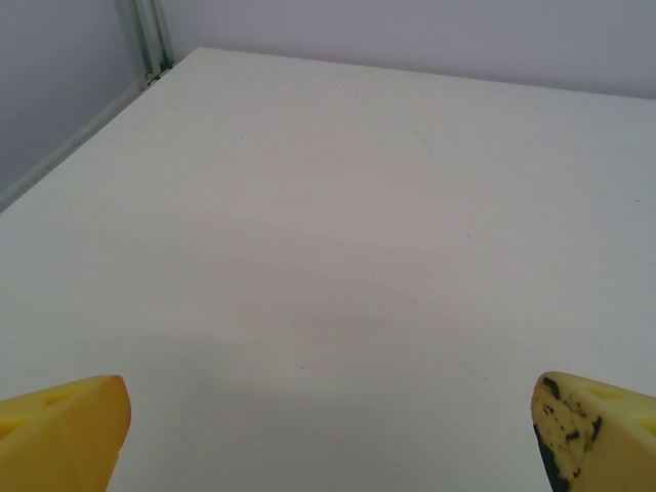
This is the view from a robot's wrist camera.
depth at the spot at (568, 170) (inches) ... 12
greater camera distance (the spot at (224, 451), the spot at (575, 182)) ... spot at (575, 182)
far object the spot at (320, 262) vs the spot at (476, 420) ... spot at (320, 262)
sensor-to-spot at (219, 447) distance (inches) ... 6
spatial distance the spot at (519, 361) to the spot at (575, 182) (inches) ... 7
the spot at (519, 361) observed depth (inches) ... 7
